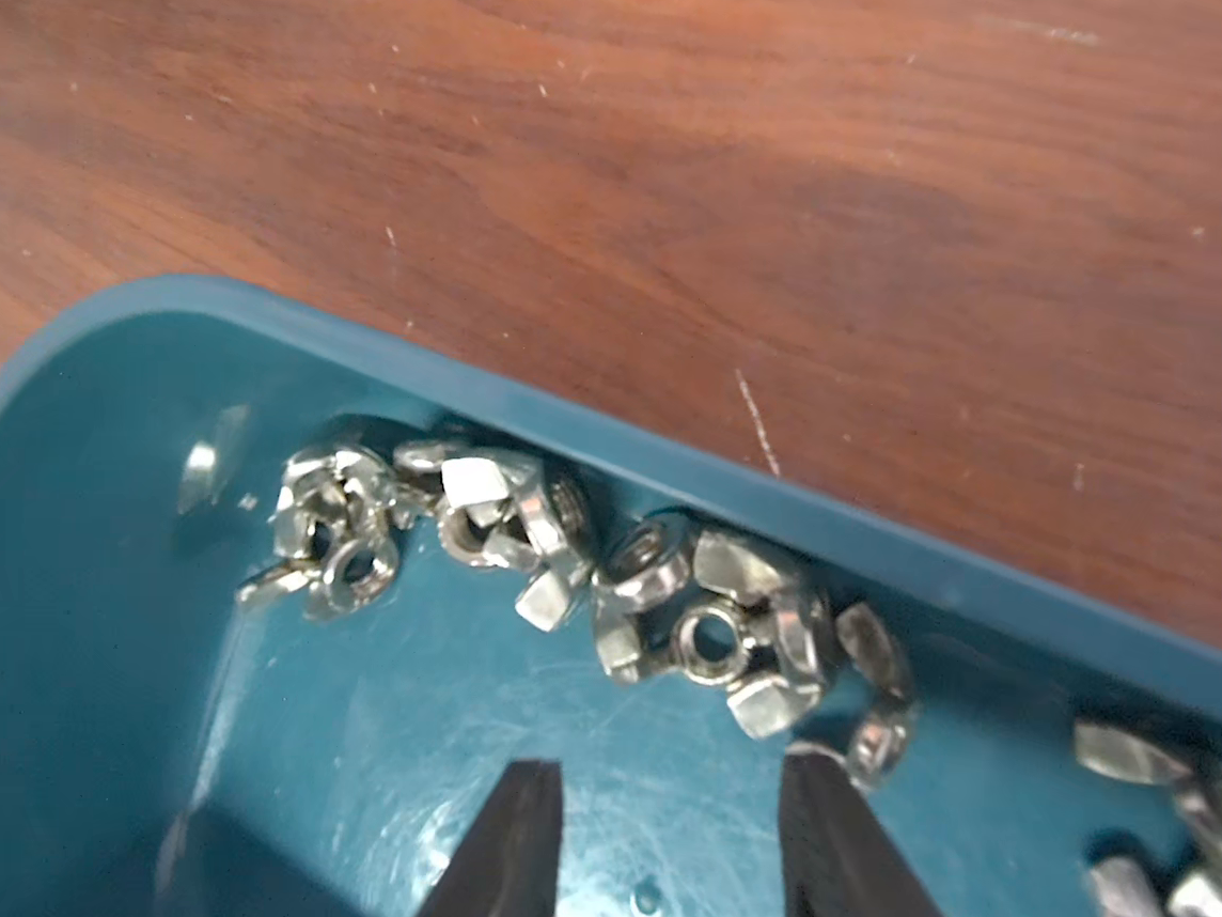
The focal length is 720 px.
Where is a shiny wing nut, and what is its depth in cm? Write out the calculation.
Pixel: (644, 572)
Opposite edges: (625, 535), (681, 591)
Size in the image = sqrt((681 - 625)^2 + (591 - 535)^2) = 79 px
True size ≈ 1.5 cm
Distance = focal length * true size / size in the image = 720 * 1.5 / 79 = 13.7 cm
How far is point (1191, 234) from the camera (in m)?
0.132
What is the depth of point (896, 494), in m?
0.139
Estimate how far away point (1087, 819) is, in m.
0.120
